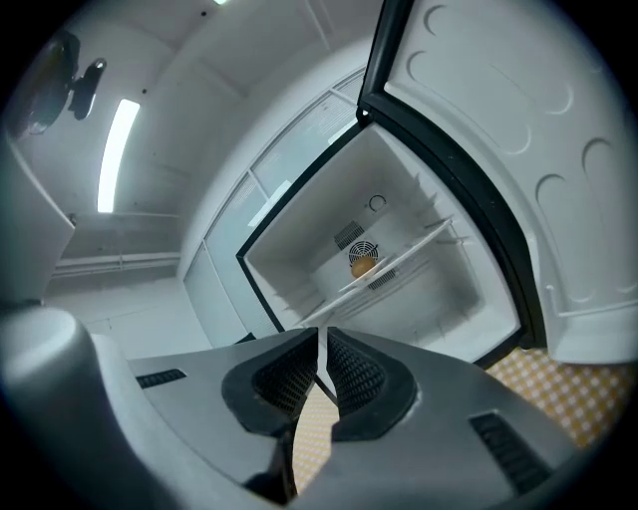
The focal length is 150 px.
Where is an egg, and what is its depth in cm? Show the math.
Location: (363, 265)
Endpoints: (352, 273), (372, 258)
Apparent size = √((372 − 352)² + (273 − 258)²) = 25 px
True size ≈ 5.4 cm
Distance from the camera = focal length × true size / apparent size = 150 × 5.4 / 25 = 32.4 cm
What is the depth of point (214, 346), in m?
1.782
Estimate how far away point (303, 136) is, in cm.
109.3
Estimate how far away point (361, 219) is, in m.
0.417
